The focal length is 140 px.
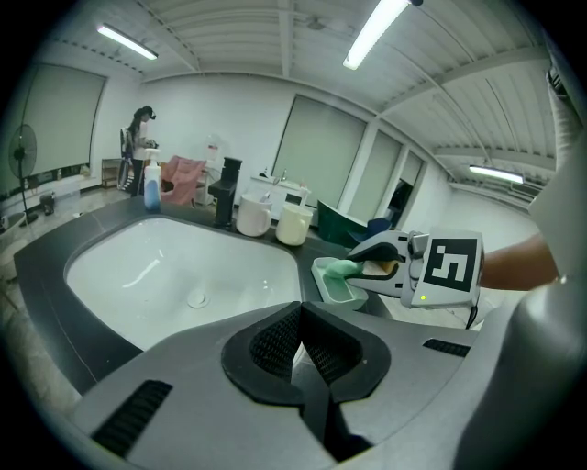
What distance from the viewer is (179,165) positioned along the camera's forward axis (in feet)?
5.238

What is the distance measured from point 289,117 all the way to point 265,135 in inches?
23.20

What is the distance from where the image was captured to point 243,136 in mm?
2192

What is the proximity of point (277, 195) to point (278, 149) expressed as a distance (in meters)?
1.018

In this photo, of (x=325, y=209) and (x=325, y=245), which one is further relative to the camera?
(x=325, y=209)

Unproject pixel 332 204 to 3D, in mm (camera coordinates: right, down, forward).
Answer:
(747, -642, 2962)

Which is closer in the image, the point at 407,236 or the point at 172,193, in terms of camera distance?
the point at 407,236

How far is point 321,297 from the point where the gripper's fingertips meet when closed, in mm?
138

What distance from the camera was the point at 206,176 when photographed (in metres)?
2.057

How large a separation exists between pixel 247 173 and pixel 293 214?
2607 mm

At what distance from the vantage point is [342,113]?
2.197m

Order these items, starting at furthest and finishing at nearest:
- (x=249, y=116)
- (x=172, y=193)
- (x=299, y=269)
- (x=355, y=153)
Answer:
(x=355, y=153)
(x=249, y=116)
(x=172, y=193)
(x=299, y=269)

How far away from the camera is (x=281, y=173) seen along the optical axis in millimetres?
2619

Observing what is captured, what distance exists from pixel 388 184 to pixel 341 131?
5.121 ft

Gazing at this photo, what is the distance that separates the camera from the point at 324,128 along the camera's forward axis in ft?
7.600

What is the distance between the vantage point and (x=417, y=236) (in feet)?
0.464

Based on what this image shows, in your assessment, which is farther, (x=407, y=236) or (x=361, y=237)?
(x=361, y=237)

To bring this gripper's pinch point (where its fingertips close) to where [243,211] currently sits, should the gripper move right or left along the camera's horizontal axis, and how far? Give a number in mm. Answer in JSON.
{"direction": "left", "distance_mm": 138}

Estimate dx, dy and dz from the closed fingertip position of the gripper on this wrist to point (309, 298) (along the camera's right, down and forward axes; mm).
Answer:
(11, 55, 109)

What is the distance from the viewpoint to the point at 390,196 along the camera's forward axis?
9.129 feet

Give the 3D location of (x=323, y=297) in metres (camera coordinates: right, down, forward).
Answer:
(0.042, 0.110, 0.223)

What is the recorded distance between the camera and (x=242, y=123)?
2.092 meters

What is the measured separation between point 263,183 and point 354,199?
1.953 m

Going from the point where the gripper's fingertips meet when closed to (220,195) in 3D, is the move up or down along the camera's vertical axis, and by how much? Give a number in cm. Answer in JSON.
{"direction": "up", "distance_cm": 12.3}

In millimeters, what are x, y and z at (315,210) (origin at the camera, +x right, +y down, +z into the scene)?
(348, -477, 2857)

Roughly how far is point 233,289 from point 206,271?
0.088 meters

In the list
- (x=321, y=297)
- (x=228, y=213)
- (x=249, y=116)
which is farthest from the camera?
(x=249, y=116)
